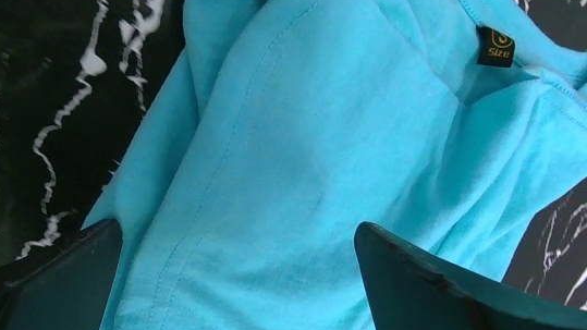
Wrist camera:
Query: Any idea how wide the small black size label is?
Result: Approximately 16 millimeters.
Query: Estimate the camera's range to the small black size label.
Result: Approximately 193 millimeters.
